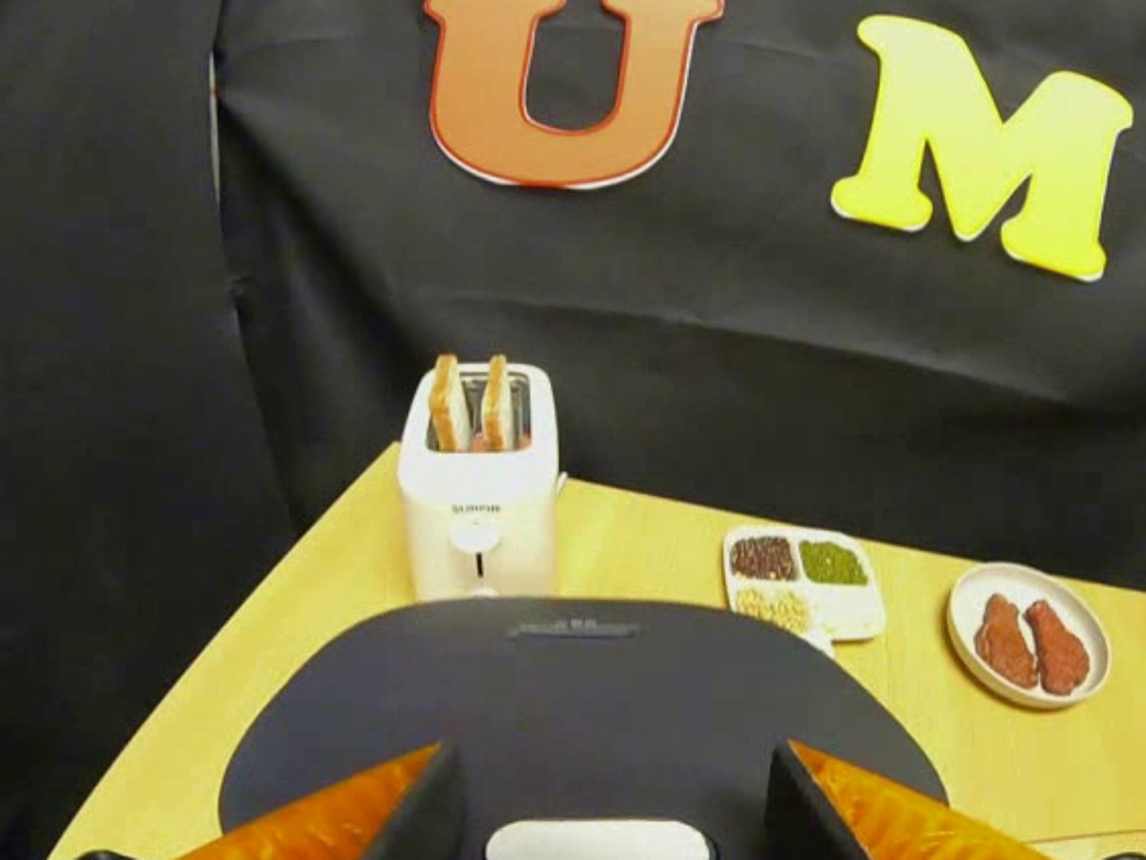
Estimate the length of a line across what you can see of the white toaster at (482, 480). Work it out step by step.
True size ≈ 11.1 cm
Opposite edges: (399, 485), (557, 477)
Apparent size = √((557 − 399)² + (485 − 477)²) = 158 px
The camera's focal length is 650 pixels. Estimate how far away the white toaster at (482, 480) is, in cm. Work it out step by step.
Depth = focal length × true size ÷ apparent size = 650 × 11.1 ÷ 158 = 45.7 cm
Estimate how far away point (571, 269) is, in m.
0.662
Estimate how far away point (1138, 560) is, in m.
0.722
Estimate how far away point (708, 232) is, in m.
0.627
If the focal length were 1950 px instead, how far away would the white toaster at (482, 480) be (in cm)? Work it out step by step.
Depth = focal length × true size ÷ apparent size = 1950 × 11.1 ÷ 158 = 137.0 cm
